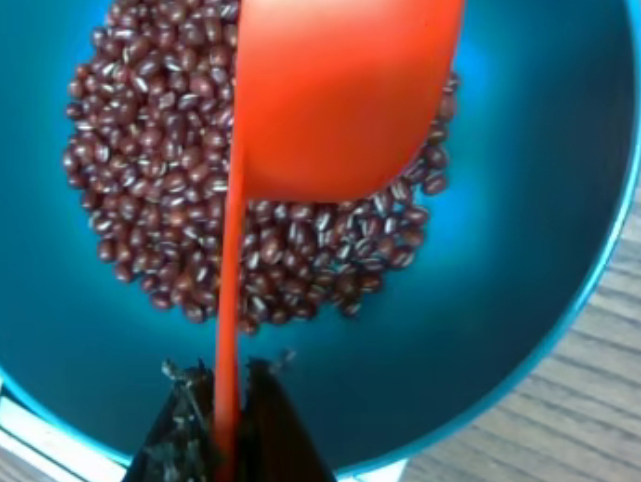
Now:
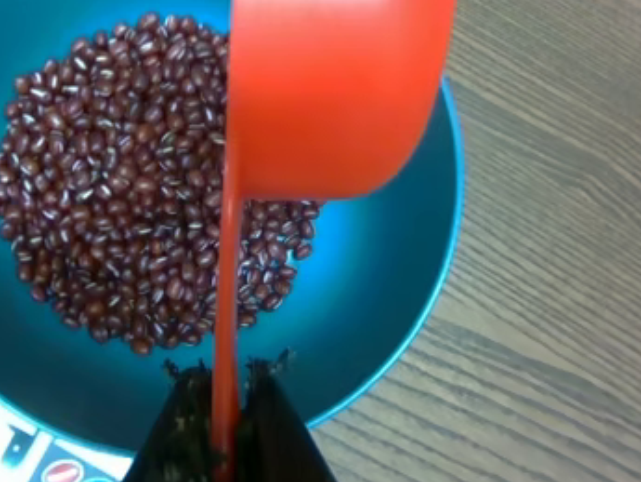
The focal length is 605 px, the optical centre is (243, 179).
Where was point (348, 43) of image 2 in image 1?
moved
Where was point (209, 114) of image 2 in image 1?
hidden
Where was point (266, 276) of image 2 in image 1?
[388, 224]
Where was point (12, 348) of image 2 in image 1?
[78, 341]
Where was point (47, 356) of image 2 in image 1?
[124, 345]
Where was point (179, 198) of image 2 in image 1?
hidden
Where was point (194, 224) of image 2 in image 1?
hidden
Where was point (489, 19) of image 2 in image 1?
out of view
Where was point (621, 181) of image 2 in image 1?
out of view
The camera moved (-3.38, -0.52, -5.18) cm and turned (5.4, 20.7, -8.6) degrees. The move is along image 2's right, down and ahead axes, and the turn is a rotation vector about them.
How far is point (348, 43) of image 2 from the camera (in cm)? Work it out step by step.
In image 1: it moved, so can't triangulate
Depth ≈ 9.0 cm
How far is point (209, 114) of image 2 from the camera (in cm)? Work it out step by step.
In image 1: hidden, so can't triangulate
Depth ≈ 22.3 cm
